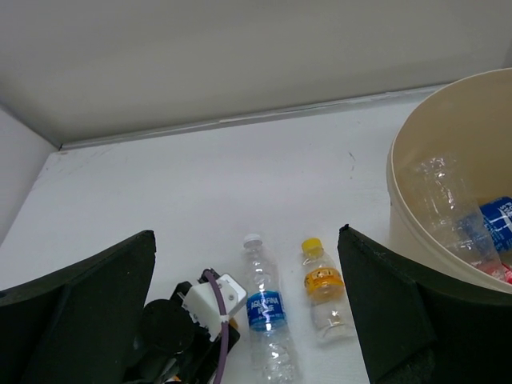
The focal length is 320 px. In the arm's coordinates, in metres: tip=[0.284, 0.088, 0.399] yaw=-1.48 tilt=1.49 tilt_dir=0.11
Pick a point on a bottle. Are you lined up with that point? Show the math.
Bottle: pixel (274, 356)
Where the gripper would land if lowered vertically: (332, 355)
Error right in the image ≈ -0.083 m
Error up in the image ≈ 0.003 m
Image right, in the arm's axes = (cos(yaw), sin(yaw)) = (cos(-1.48), sin(-1.48)) = (0.091, -0.996)
Image up, in the arm's axes = (-sin(yaw), cos(yaw)) = (0.996, 0.091)
Move = error right × image right + error up × image up = -0.083 × (0.091, -0.996) + 0.003 × (0.996, 0.091) = (-0.005, 0.083) m
Target = tip + move = (0.284, 0.088) + (-0.005, 0.083) = (0.279, 0.171) m
Length of the move = √((-0.005)² + 0.083²) = 0.083 m
Lined up (within 0.02 m)? 0.083 ≥ 0.02, so no
